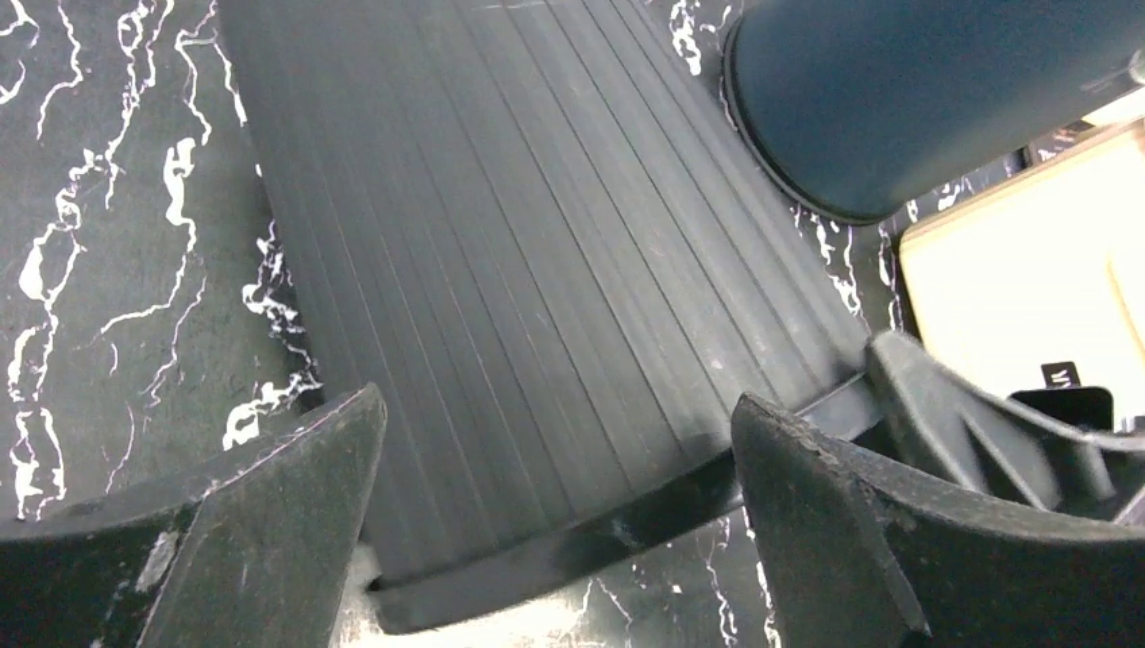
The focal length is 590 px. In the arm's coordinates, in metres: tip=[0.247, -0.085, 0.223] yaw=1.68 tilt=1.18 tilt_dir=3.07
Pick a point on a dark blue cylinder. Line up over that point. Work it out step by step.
Dark blue cylinder: at (889, 91)
Spot straight below the gripper: (530, 411)
Error right in the picture ≈ 0.285 m
Error up in the picture ≈ 0.244 m
Picture right, in the arm's axes = (cos(yaw), sin(yaw)) = (cos(1.68), sin(1.68)) = (-0.109, 0.994)
Picture up, in the arm's axes = (-sin(yaw), cos(yaw)) = (-0.994, -0.109)
Move = error right × picture right + error up × picture up = 0.285 × (-0.109, 0.994) + 0.244 × (-0.994, -0.109) = (-0.274, 0.257) m
Target = tip + move = (0.247, -0.085) + (-0.274, 0.257) = (-0.027, 0.172) m
Distance to move = √((-0.274)² + 0.257²) = 0.376 m
Lined up to begin with (within 0.02 m)? 0.376 ≥ 0.02, so no
